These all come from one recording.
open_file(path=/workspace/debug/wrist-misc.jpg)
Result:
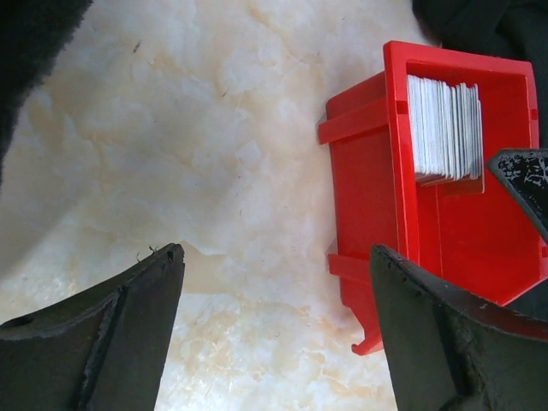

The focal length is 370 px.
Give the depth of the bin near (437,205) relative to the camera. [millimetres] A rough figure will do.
300 mm.

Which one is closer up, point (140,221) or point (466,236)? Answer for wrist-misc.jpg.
Point (140,221).

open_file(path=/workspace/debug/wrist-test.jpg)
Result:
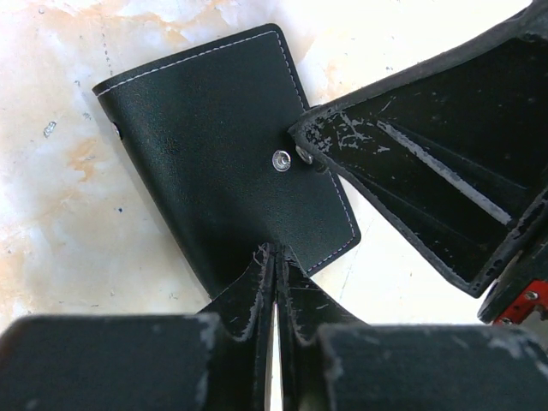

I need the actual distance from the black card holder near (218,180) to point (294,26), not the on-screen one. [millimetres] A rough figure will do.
87 mm.

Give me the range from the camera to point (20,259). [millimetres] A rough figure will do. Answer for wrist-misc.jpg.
185 mm.

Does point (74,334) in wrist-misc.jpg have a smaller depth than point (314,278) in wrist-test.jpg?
Yes.

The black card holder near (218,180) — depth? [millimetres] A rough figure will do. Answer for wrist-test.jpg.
143 mm.

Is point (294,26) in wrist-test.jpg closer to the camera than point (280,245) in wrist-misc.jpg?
Yes.

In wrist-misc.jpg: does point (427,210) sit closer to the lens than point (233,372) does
No.

